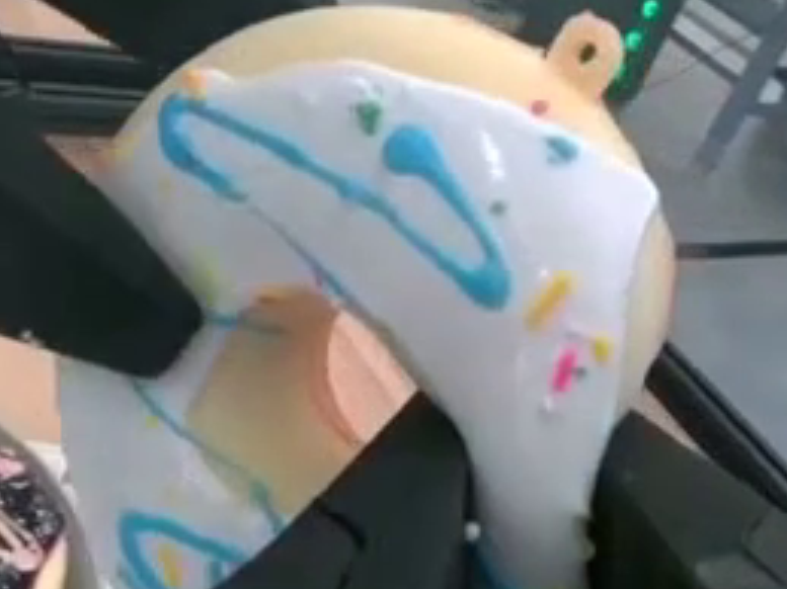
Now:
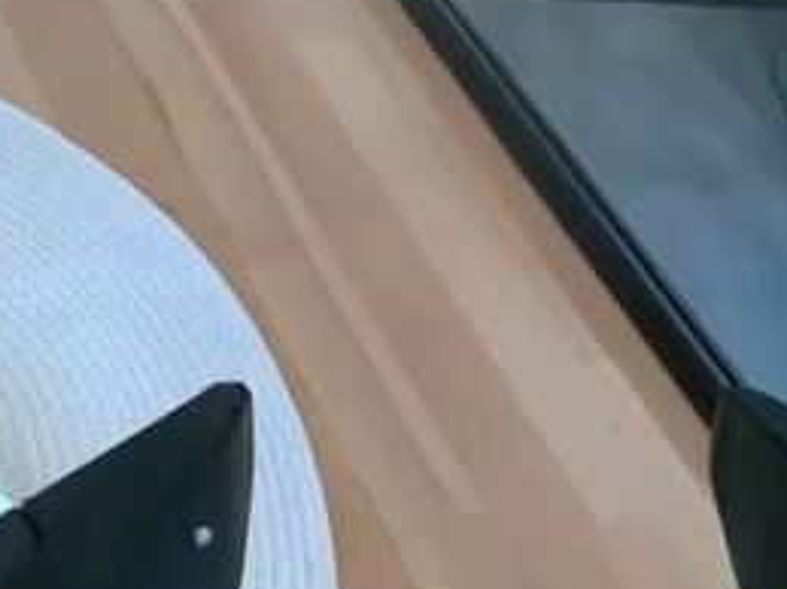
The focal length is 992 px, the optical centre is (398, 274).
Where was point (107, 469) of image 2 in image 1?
on the gripper
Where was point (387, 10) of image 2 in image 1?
hidden
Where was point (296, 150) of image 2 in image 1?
hidden
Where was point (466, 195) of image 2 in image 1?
hidden
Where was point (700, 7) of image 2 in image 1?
out of view
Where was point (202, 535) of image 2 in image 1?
on the gripper
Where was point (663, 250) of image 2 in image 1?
out of view
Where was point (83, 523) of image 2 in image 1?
on the gripper
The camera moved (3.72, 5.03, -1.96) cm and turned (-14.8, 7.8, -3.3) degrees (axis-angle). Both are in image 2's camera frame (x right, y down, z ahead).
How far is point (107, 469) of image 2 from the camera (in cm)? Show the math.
Match in image 1: it moves with the camera, so can't triangulate
Estimated depth ≈ 8.2 cm
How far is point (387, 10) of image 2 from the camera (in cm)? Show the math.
Match in image 1: hidden, so can't triangulate
Estimated depth ≈ 56.6 cm
